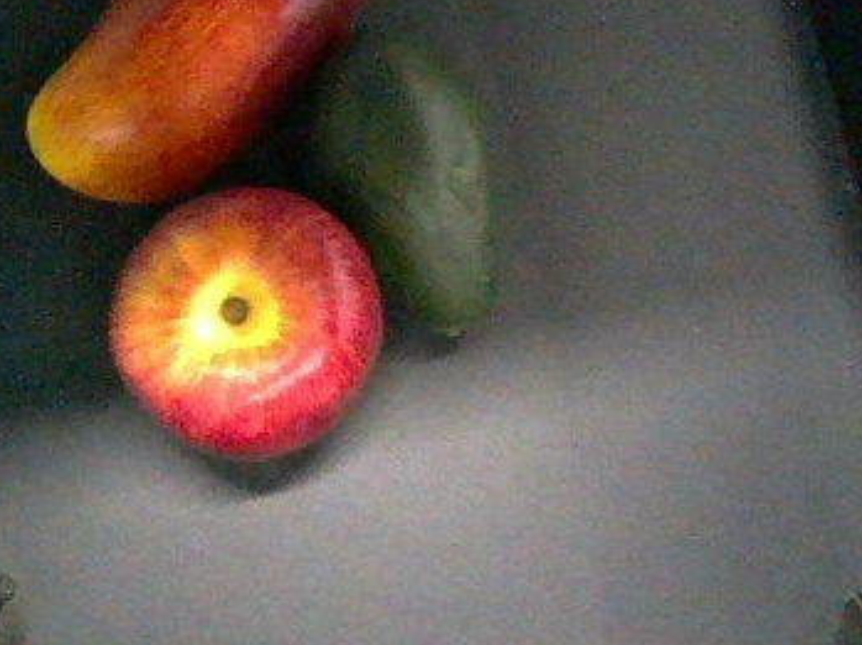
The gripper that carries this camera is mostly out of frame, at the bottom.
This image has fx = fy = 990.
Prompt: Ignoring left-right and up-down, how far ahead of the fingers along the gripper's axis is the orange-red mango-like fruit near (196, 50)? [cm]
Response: Approximately 21.5 centimeters.

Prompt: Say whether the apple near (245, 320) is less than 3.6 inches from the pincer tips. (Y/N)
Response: N

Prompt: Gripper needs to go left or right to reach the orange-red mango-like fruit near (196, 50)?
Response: Left, that's it.

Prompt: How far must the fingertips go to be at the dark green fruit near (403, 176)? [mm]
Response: 198 millimeters.

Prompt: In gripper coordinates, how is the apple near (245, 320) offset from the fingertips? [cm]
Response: You'd move 3.5 centimeters left, 4.0 centimeters down and 15.5 centimeters forward.

